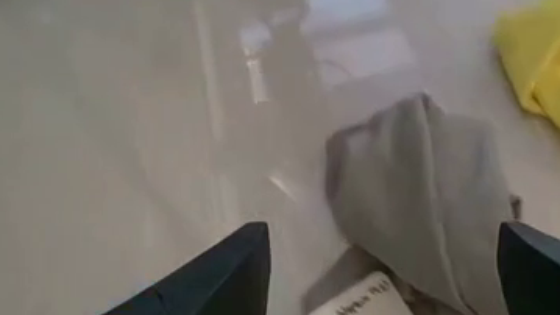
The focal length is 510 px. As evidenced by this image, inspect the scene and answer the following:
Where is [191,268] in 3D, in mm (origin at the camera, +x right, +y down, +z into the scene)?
(-14, 18, 84)

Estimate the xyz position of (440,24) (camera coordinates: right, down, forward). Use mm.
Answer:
(124, -103, 381)

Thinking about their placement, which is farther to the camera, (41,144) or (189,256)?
(41,144)

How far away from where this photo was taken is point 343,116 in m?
0.348

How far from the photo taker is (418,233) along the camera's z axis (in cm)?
24.0

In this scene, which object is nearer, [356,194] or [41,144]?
[356,194]

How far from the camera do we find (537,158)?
305mm

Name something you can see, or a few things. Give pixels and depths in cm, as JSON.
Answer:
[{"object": "grey towel", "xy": [434, 225], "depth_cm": 23.8}]

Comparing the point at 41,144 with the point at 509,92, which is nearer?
the point at 509,92

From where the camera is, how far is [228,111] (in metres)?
0.367

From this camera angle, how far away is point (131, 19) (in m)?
0.440

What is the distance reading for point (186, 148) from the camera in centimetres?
35.5

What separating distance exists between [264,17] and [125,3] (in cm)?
12.5

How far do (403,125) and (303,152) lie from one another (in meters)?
0.077

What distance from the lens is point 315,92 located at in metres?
0.364

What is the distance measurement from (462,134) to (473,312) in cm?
9.6

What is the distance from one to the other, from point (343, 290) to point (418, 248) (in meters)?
0.061

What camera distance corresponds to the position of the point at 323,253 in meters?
0.295
